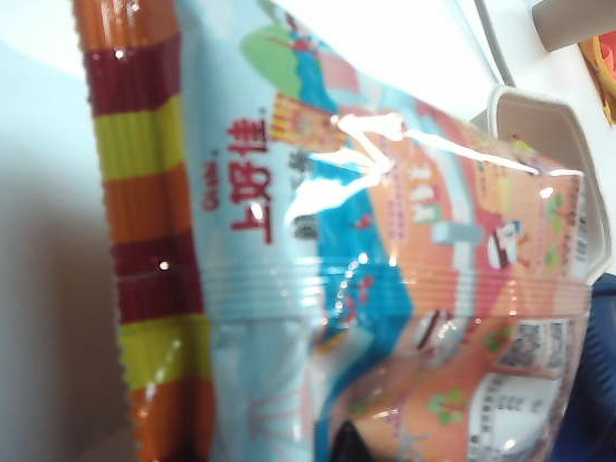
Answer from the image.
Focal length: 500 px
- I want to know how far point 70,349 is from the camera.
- ~0.118 meters
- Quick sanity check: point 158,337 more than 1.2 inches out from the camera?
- yes
